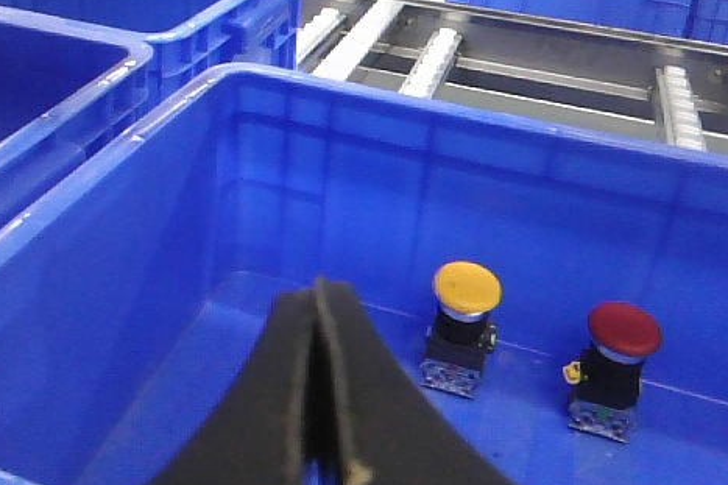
1. If the robot exchanged the positions of the red button seen at (622, 328) and the yellow button seen at (466, 286), would the red button seen at (622, 328) appear on the left or right of the yellow button seen at (466, 286)?
left
2. When pixel columns are numbered from the right, which object has the smaller column index, the red button seen at (622, 328) or the yellow button seen at (466, 286)?
the red button
